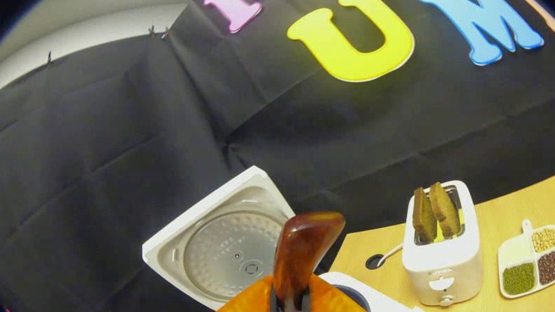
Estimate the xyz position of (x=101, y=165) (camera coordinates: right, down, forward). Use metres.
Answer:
(-0.674, 0.015, 0.668)

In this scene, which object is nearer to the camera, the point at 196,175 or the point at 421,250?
the point at 421,250

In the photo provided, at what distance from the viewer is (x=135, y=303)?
554 mm

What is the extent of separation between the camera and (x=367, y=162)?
0.645 m

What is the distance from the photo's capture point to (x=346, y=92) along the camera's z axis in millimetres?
603

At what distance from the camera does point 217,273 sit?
28.8 centimetres

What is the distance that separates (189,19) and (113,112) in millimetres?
554

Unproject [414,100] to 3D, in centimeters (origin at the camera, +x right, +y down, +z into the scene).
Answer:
(36.0, -17.9, 51.2)

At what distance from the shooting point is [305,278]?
0.094 meters

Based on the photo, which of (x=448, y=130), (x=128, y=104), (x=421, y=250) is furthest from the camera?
(x=128, y=104)

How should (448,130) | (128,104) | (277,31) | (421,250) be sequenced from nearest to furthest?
(421,250) → (448,130) → (277,31) → (128,104)

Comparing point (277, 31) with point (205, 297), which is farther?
point (277, 31)

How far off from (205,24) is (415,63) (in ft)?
2.559

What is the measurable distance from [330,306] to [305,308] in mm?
13

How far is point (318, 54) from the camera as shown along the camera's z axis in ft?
1.935

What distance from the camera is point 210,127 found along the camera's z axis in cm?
89.3

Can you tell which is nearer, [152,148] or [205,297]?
[205,297]

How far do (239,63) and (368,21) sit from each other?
1.484 feet

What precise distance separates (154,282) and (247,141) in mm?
729

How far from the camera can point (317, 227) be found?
8.6 centimetres

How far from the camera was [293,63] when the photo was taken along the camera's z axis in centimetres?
63.9

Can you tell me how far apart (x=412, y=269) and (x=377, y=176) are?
429mm

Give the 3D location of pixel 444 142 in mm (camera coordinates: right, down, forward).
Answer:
(454, -56, 499)
